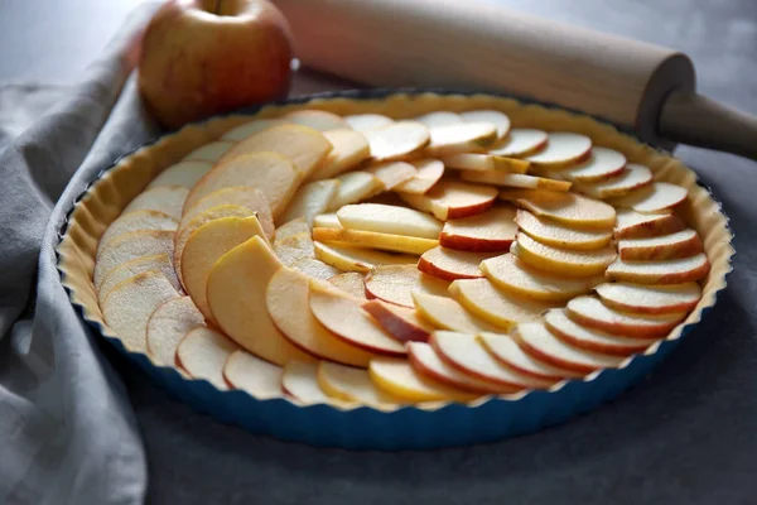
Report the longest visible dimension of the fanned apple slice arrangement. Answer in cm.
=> 25.0 centimeters.
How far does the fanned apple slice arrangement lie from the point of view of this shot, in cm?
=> 60.8 centimeters.
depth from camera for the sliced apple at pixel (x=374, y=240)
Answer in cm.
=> 60.7 centimeters.
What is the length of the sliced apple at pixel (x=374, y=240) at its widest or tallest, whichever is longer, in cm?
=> 5.3 centimeters.
